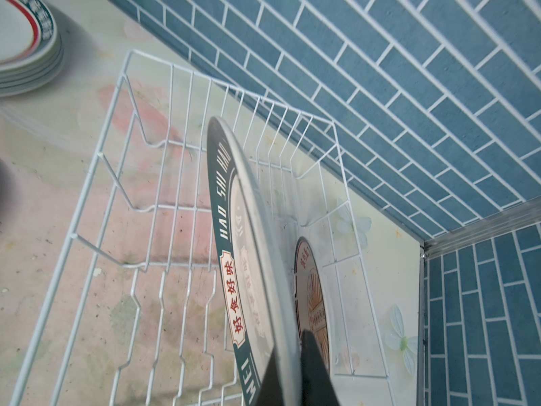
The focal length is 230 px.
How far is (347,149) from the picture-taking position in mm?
532

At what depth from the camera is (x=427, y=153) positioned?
456mm

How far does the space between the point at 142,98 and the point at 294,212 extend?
1.107 feet

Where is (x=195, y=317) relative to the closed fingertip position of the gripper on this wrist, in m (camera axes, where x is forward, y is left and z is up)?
(0.224, 0.108, -0.092)

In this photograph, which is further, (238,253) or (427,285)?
(427,285)

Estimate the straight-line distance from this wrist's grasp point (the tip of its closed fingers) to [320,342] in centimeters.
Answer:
20.9

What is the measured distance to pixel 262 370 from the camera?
0.135m

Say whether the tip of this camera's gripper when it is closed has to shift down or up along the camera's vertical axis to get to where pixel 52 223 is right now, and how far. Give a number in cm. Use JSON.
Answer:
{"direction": "up", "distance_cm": 3.0}

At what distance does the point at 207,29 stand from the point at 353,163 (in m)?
0.414

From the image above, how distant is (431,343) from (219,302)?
1.629ft

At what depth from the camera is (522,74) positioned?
1.055ft

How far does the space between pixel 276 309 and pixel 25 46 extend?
500 mm

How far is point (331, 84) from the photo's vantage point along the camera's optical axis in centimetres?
45.5

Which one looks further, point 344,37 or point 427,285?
point 427,285

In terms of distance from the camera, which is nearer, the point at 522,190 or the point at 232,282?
the point at 232,282

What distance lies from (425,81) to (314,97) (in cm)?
20.3

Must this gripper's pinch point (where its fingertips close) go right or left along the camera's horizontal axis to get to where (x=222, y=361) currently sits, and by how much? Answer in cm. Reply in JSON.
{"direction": "left", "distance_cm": 7.1}

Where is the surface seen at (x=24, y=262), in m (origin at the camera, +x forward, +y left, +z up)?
(0.283, 0.274, -0.063)

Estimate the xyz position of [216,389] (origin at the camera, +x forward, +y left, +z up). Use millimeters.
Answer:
(287, 67, -220)

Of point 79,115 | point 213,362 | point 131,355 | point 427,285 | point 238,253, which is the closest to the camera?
point 238,253

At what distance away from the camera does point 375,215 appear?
0.550 meters

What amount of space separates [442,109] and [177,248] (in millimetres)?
505

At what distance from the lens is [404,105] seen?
419 millimetres

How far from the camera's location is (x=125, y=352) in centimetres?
27.6

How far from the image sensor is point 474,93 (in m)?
0.361

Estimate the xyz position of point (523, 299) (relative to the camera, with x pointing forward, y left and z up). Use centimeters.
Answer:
(37.0, -46.9, -16.5)

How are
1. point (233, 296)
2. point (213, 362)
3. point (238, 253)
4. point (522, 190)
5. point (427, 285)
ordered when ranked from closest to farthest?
point (238, 253), point (233, 296), point (213, 362), point (522, 190), point (427, 285)
